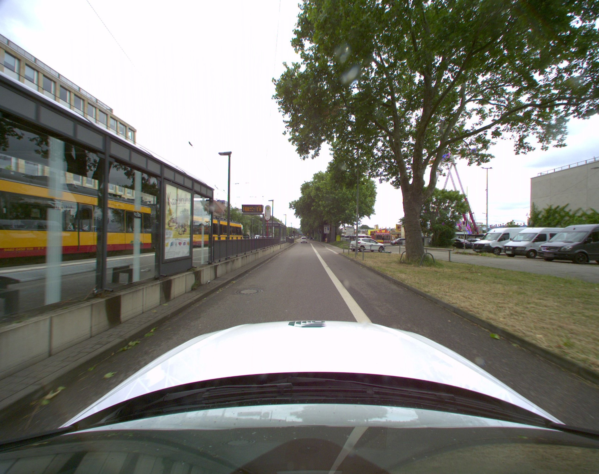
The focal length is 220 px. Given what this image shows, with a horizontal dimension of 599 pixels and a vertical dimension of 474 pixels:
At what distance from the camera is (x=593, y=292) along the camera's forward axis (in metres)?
5.63

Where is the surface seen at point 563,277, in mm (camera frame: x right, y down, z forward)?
(8811, 1386, 7609)

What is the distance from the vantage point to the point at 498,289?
19.4 ft

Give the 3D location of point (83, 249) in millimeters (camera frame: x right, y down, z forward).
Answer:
(-10863, 666, 11061)

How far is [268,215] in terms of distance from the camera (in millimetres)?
20625

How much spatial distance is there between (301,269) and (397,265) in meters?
4.70

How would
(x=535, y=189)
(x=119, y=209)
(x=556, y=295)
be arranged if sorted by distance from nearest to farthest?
1. (x=556, y=295)
2. (x=119, y=209)
3. (x=535, y=189)

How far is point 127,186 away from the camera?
629 cm

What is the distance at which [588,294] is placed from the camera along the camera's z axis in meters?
5.45

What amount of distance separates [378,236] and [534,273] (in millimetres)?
60531

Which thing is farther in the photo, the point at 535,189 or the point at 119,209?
the point at 535,189

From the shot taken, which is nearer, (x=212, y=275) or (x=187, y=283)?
(x=187, y=283)

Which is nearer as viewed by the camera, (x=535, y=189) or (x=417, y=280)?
(x=417, y=280)

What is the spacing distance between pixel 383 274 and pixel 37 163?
955cm

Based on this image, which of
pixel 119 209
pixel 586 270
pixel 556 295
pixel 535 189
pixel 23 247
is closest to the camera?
pixel 556 295

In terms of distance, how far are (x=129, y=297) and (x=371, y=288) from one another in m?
5.67

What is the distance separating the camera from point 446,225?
3005cm

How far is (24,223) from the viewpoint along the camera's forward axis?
8.82 meters

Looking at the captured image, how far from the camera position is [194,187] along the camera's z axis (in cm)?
645

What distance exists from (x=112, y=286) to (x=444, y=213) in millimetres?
34160

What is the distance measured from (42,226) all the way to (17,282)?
13.3 metres

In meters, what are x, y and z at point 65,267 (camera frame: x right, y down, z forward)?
(-3.28, 0.43, 3.10)

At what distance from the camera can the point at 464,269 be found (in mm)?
9621
